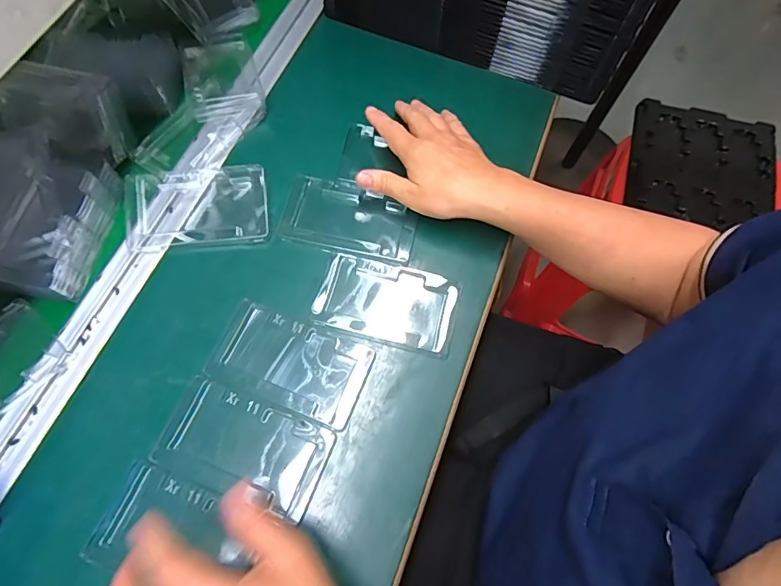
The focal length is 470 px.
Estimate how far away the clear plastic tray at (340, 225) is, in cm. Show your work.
Edges: (287, 205), (415, 233)
Physical size: about 12.7 cm
Size in pixels = sqrt((415 - 287)^2 + (233 - 205)^2) = 131 px
Distance = focal length * physical size / size in pixels = 470 * 12.7 / 131 = 45.6 cm
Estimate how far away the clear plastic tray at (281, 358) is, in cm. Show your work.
Edges: (227, 332), (362, 392)
Physical size: about 12.5 cm
Size in pixels = sqrt((362 - 227)^2 + (392 - 332)^2) = 148 px
Distance = focal length * physical size / size in pixels = 470 * 12.5 / 148 = 39.7 cm
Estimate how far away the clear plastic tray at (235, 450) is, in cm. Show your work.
Edges: (172, 415), (319, 478)
Physical size: about 12.7 cm
Size in pixels = sqrt((319 - 172)^2 + (478 - 415)^2) = 160 px
Distance = focal length * physical size / size in pixels = 470 * 12.7 / 160 = 37.3 cm
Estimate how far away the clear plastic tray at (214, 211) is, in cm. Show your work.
Edges: (124, 212), (267, 202)
Physical size: about 13.6 cm
Size in pixels = sqrt((267 - 124)^2 + (212 - 202)^2) = 143 px
Distance = focal length * physical size / size in pixels = 470 * 13.6 / 143 = 44.7 cm
